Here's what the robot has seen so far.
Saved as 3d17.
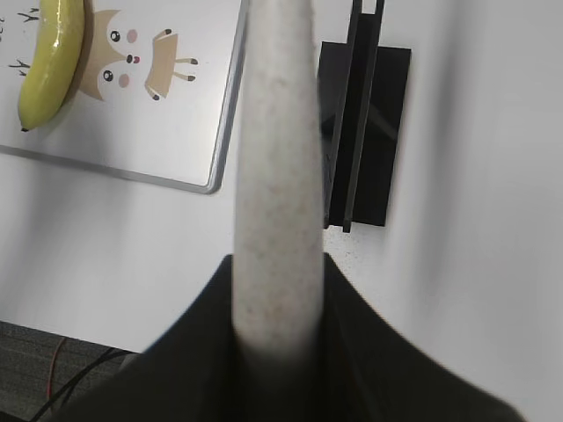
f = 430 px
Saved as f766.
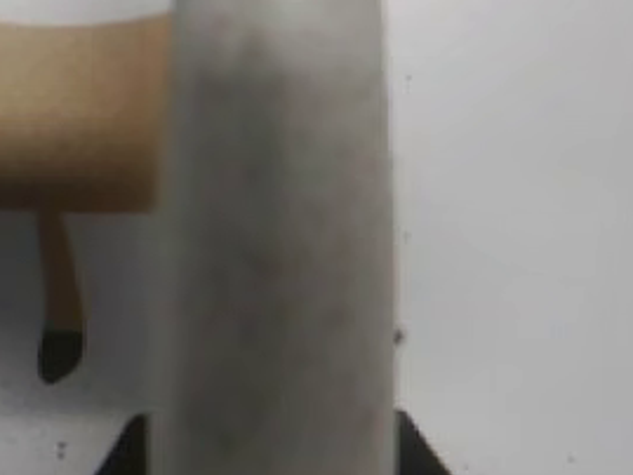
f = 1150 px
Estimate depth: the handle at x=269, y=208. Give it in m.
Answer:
0.083
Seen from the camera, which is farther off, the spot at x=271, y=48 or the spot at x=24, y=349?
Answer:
spot at x=24, y=349
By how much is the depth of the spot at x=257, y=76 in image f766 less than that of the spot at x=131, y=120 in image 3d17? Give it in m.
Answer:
0.341
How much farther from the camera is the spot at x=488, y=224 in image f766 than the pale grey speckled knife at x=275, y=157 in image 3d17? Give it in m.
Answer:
0.073
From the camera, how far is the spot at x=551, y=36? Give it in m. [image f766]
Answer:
0.152
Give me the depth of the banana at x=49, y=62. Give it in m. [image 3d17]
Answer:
0.410
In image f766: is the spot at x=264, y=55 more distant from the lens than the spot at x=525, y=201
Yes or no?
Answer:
no
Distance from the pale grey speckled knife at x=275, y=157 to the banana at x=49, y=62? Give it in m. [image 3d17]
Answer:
0.410
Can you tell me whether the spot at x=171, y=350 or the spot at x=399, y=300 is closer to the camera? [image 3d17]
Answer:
spot at x=171, y=350
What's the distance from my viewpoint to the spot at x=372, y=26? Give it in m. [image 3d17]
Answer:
0.268
